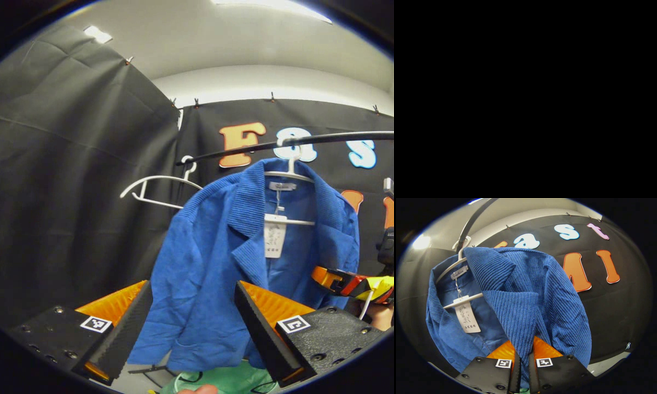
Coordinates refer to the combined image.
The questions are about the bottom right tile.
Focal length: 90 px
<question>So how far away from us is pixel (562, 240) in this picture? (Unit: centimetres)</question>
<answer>around 53.9 centimetres</answer>
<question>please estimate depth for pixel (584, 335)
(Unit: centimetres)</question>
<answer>around 11.4 centimetres</answer>
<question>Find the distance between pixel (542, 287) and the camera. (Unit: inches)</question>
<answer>around 5.9 inches</answer>
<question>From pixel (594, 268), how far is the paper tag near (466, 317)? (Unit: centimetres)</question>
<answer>around 79.2 centimetres</answer>
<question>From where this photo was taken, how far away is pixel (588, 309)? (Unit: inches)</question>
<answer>around 21.9 inches</answer>
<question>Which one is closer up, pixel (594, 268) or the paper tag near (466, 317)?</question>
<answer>the paper tag near (466, 317)</answer>
